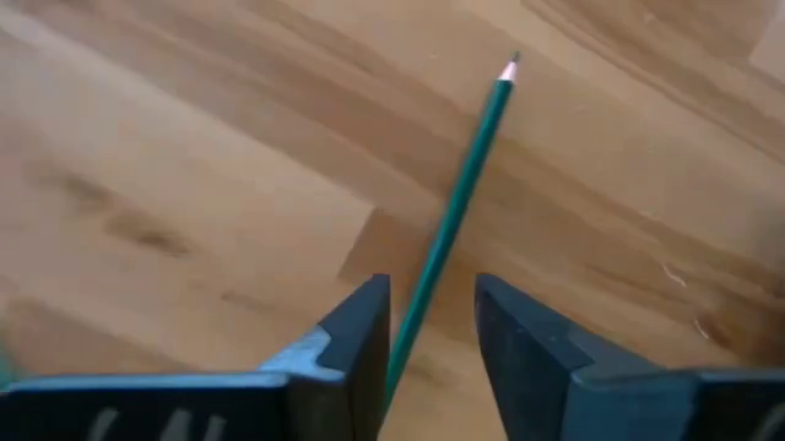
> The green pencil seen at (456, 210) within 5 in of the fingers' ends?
Yep.
